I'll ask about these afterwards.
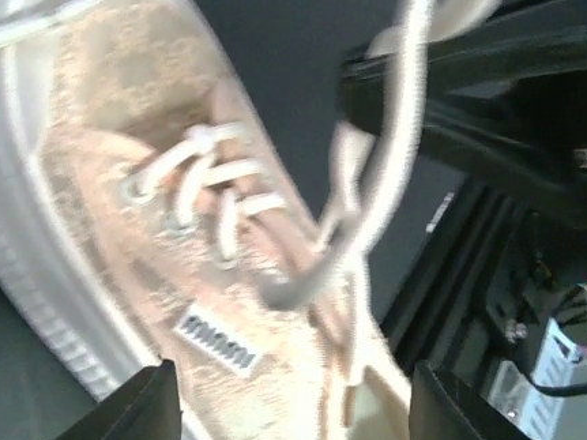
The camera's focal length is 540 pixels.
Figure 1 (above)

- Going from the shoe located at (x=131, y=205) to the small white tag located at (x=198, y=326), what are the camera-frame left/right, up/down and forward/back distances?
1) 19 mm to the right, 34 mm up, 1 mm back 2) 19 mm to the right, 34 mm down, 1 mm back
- 2
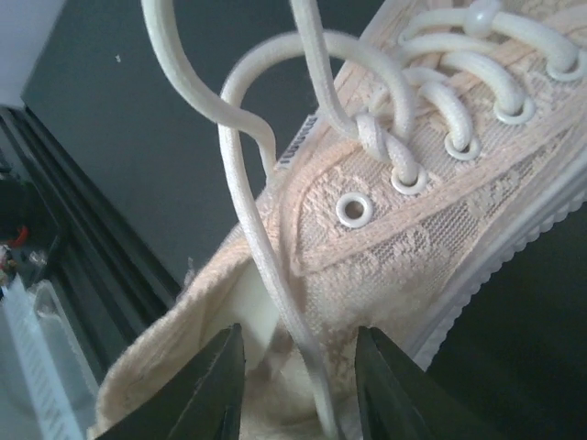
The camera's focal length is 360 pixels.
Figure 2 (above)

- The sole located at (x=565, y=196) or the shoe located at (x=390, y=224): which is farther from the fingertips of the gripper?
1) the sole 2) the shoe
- 1
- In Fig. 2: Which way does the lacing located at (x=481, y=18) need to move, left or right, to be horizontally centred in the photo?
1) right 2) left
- 2
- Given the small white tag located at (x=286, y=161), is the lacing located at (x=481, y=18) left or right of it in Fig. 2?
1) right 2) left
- 1
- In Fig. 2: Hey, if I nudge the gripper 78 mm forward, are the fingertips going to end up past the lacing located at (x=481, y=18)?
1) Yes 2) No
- 1
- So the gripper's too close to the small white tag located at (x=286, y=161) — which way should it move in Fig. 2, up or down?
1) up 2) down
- 2
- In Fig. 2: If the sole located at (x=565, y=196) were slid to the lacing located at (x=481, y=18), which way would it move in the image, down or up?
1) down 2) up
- 2
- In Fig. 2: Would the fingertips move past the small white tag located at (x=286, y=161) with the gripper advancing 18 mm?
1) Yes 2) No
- 2
